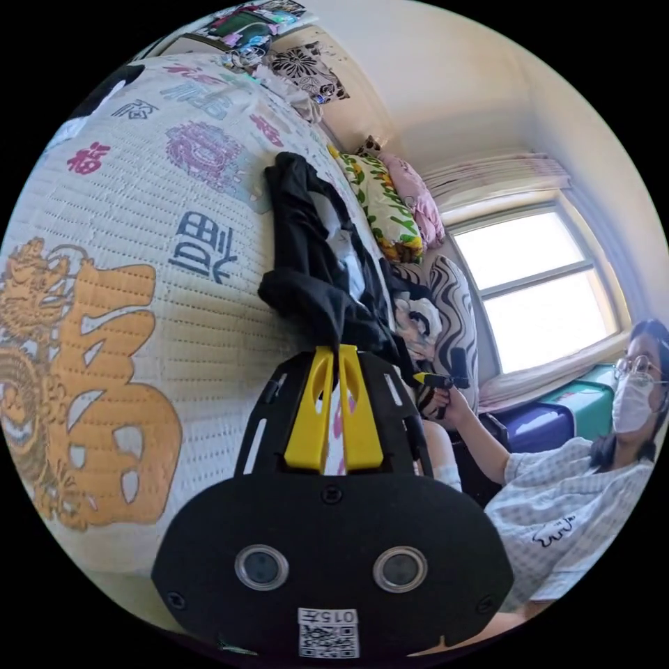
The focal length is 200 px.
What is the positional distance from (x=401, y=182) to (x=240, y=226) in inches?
59.34

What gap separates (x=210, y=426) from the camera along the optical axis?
0.120 m

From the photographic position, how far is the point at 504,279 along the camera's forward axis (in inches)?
53.38

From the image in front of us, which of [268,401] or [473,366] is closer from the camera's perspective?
[268,401]

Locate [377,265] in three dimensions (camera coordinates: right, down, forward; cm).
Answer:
(18.0, -33.3, 82.1)

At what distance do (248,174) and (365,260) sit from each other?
0.404 metres

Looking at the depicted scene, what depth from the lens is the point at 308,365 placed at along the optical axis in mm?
104

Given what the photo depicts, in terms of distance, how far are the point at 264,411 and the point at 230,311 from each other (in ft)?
0.399

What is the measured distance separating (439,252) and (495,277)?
62.1cm

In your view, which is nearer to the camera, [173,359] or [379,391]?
[379,391]

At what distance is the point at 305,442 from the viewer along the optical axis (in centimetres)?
6.6

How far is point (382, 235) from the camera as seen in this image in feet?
3.524

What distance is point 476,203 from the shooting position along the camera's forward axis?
131.6 cm

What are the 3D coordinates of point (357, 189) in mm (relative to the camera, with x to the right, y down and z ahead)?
(139, -998, 1058)

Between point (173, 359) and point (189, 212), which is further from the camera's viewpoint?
point (189, 212)

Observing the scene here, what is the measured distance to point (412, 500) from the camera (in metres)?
0.042

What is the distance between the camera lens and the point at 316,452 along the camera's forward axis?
63 millimetres
